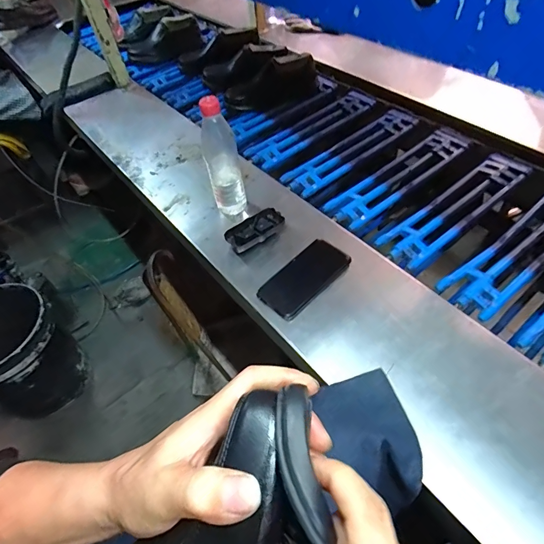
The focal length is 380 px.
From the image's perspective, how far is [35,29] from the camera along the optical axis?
1654 mm

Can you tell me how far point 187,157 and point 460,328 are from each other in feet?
2.26

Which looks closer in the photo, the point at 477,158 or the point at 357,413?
the point at 357,413

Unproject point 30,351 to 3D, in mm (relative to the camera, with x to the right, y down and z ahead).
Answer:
(-679, 222, 1079)

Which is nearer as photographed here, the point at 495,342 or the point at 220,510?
the point at 220,510

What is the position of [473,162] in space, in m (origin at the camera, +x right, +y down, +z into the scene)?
(0.456, -0.248, 0.871)

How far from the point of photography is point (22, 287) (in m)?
1.28

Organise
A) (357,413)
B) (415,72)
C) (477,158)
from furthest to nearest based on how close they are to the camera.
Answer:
(415,72), (477,158), (357,413)

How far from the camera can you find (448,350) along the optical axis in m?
0.55

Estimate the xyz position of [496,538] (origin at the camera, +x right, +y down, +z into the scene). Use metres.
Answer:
(0.244, 0.288, 0.416)

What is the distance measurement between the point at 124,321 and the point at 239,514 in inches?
60.93

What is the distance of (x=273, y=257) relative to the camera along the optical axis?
0.69 metres

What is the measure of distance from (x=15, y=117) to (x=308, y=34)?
1.19 m

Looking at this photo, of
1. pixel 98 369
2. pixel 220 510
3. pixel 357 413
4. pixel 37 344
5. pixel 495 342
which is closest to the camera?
pixel 220 510

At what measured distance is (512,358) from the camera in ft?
1.76

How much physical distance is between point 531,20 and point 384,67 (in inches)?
41.33

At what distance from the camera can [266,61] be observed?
1.07 meters

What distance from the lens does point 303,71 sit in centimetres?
107.8

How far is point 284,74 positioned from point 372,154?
0.36 m

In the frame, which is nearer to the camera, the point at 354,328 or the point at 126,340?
the point at 354,328

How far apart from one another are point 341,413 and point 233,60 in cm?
108.5

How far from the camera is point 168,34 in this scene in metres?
1.37

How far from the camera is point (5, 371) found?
1056 mm
